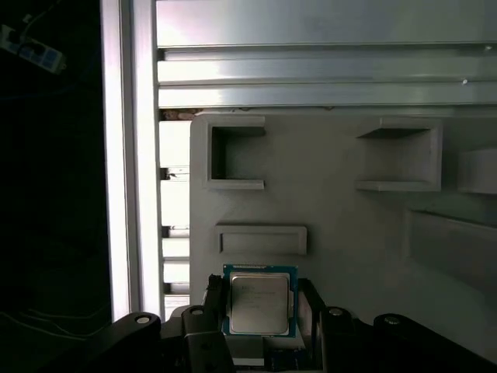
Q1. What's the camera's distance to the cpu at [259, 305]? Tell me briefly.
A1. Around 6 in.

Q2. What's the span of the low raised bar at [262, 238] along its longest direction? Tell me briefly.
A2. Roughly 2 in at its longest.

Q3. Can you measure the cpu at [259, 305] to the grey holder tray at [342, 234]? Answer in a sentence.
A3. I'd say 3 in.

